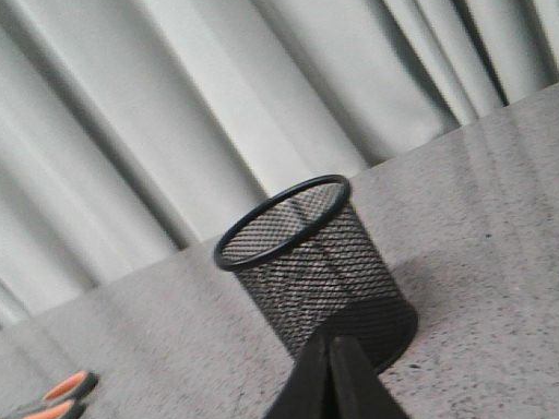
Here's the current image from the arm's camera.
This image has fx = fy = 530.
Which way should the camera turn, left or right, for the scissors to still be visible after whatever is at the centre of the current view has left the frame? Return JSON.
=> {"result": "left"}
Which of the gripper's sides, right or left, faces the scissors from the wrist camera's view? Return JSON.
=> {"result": "left"}
